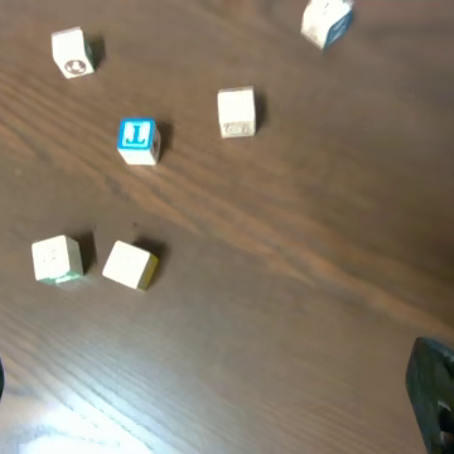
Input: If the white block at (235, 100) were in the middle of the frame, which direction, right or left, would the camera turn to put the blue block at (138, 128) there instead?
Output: left
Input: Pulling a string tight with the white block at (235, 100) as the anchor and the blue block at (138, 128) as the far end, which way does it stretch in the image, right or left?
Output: left
